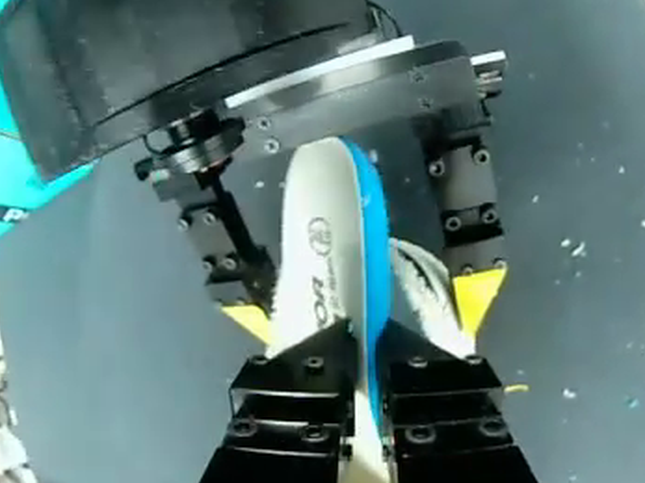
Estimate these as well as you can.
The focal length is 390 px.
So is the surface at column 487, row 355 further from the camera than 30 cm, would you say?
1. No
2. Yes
1
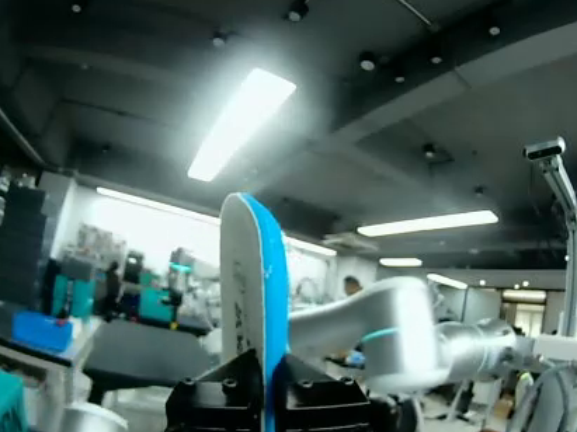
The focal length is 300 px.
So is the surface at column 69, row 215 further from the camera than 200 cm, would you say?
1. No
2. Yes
2
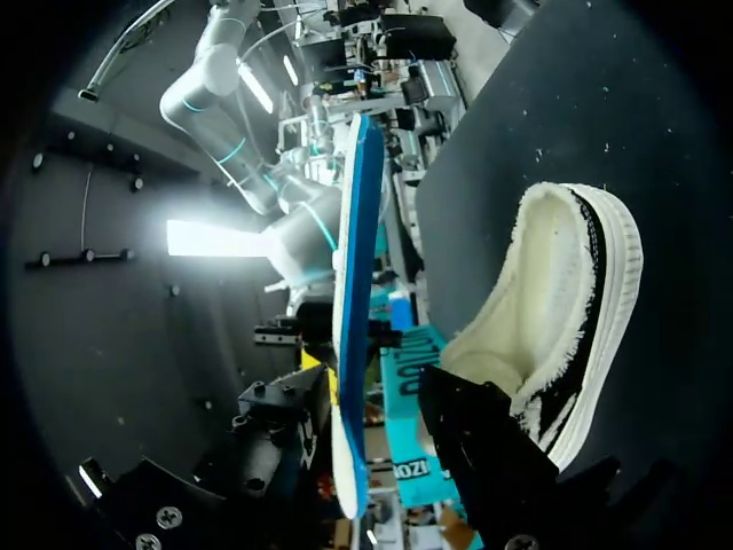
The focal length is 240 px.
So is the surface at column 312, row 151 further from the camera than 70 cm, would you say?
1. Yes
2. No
1
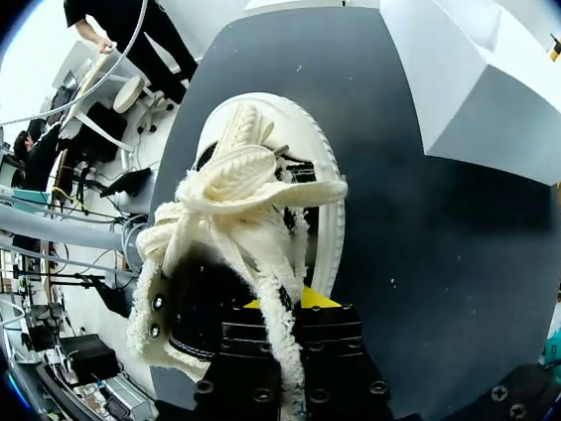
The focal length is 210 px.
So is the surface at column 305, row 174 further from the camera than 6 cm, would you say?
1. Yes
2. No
1
